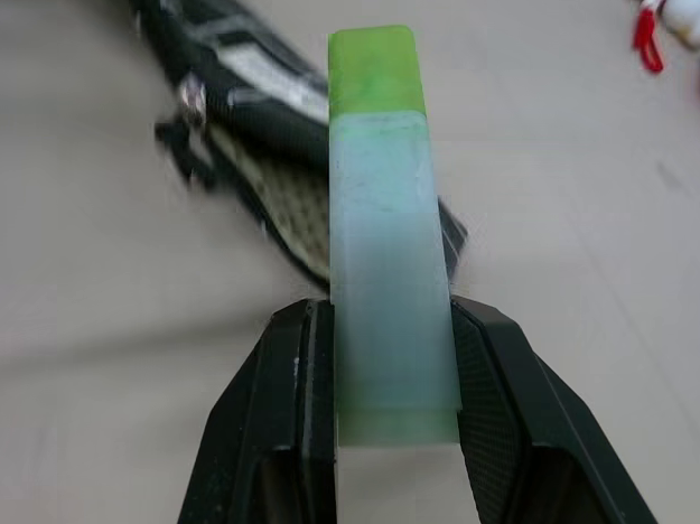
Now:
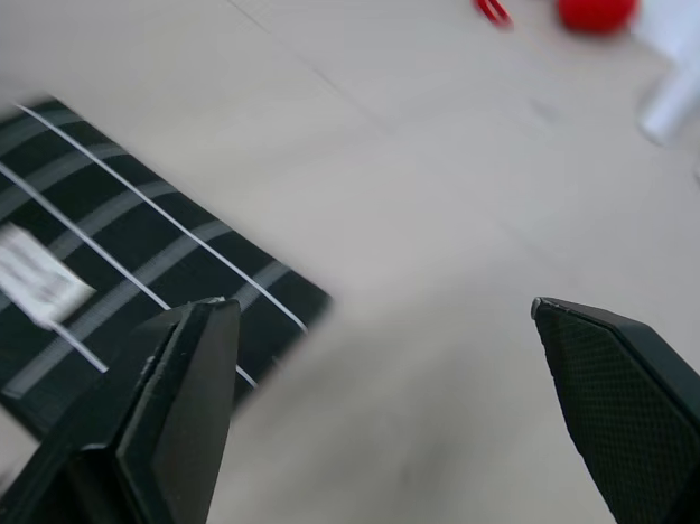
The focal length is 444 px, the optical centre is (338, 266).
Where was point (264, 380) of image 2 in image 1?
hidden
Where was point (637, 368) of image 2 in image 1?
on the gripper
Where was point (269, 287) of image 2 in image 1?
hidden
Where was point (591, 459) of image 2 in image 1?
on the gripper
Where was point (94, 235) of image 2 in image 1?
hidden
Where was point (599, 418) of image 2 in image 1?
on the gripper
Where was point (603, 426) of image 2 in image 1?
on the gripper
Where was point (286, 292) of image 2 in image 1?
hidden
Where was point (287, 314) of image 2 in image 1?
hidden
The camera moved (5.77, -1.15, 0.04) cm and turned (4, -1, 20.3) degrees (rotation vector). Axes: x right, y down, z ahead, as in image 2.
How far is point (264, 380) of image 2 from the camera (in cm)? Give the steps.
In image 1: hidden, so can't triangulate
Estimated depth ≈ 20.4 cm
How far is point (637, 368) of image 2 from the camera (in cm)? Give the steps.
In image 1: it moves with the camera, so can't triangulate
Estimated depth ≈ 6.7 cm
